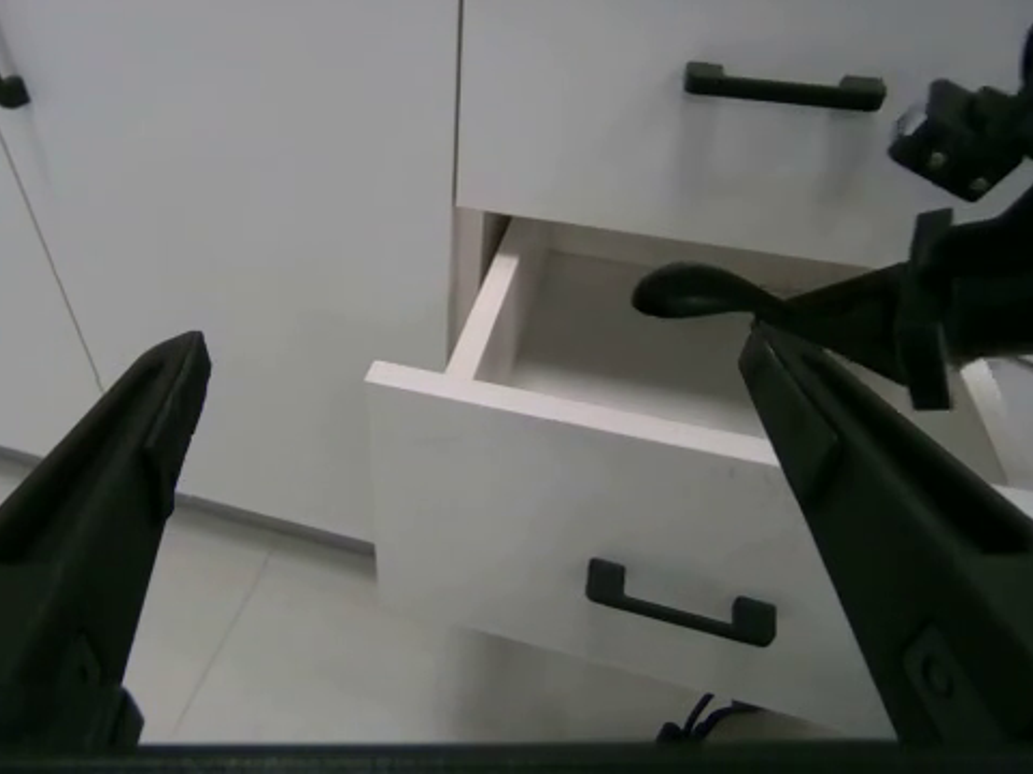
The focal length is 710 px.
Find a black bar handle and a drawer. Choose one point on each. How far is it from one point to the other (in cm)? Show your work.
Black bar handle: at (859, 93), depth: about 37.1 cm
Drawer: at (592, 149), depth: about 44.5 cm
Gap in the image plane: about 12.4 cm
Depth gap = 44.5 - 37.1 = 7.4 cm
Straight-line distance = sqrt(gap in the image plane^2 + depth gap^2) = sqrt(12.4^2 + 7.4^2) = 14.4 cm
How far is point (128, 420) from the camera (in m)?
0.104
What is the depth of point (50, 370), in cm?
73.8
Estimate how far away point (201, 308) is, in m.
0.620
